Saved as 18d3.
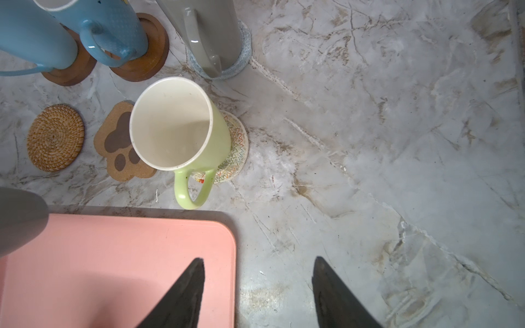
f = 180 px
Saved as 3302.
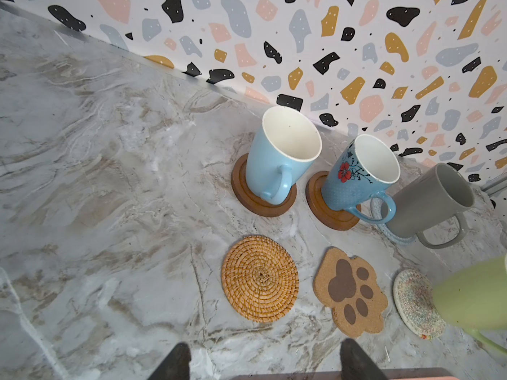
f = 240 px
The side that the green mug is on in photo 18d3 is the left.
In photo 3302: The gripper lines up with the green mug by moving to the right.
